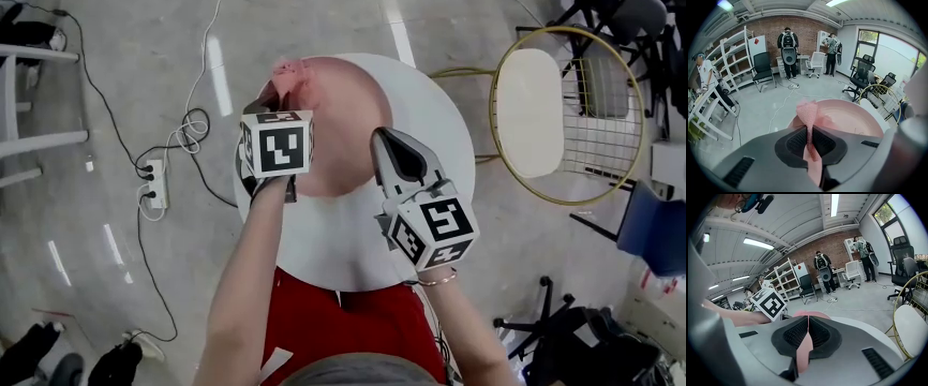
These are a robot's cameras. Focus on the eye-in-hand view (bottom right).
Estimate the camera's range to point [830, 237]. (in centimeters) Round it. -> Roughly 202 cm
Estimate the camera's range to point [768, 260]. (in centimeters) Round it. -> Roughly 255 cm
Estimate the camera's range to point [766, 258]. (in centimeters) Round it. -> Roughly 235 cm
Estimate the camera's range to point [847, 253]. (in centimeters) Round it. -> Roughly 202 cm
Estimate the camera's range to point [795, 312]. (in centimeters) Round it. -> Roughly 168 cm
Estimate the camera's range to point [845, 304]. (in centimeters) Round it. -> Roughly 112 cm
